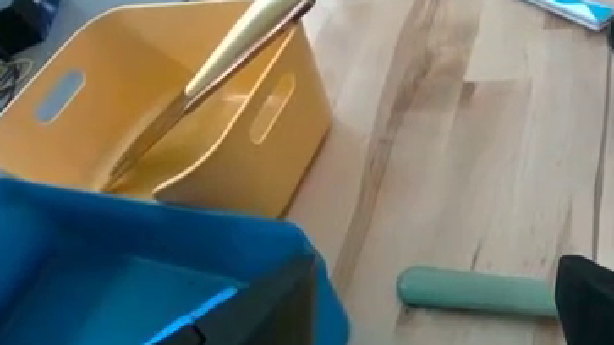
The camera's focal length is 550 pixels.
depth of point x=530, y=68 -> around 31.9 centimetres
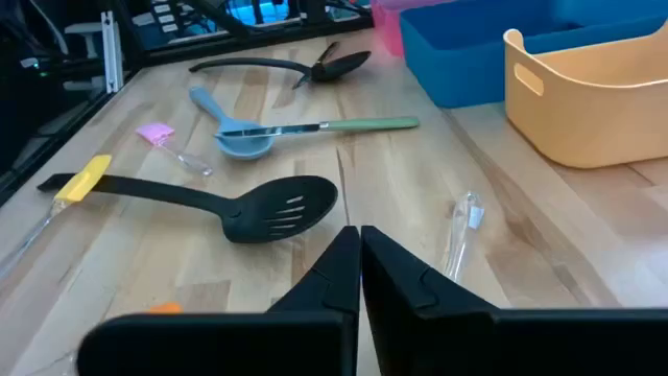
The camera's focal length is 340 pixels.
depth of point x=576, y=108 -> around 21.7 centimetres
